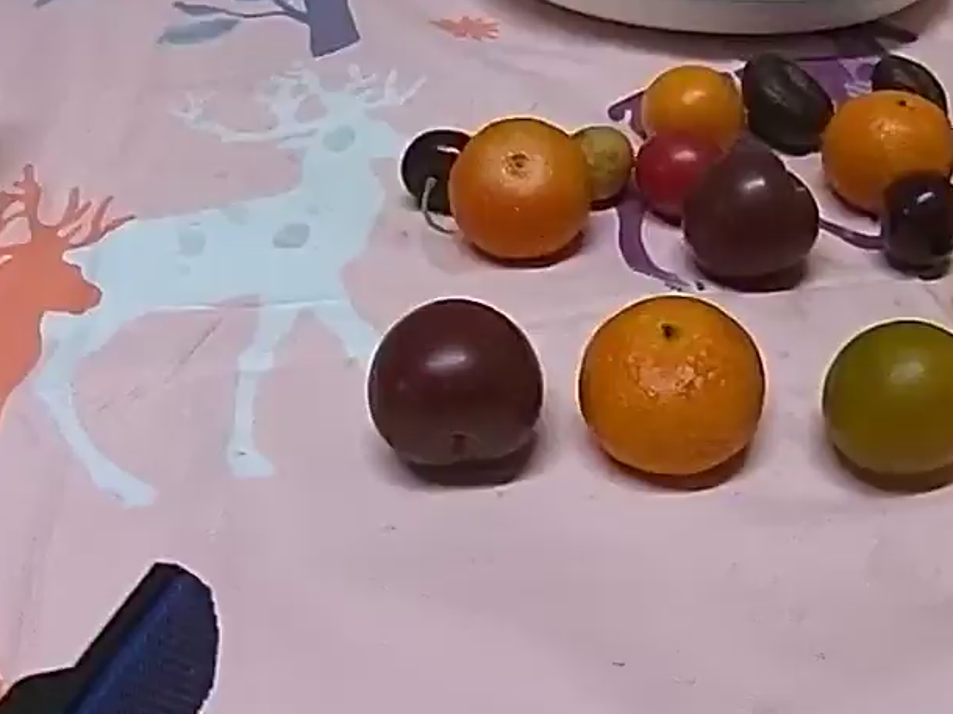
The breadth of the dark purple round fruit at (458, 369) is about 0.040 m.
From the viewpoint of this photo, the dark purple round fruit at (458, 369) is 0.215 m away.
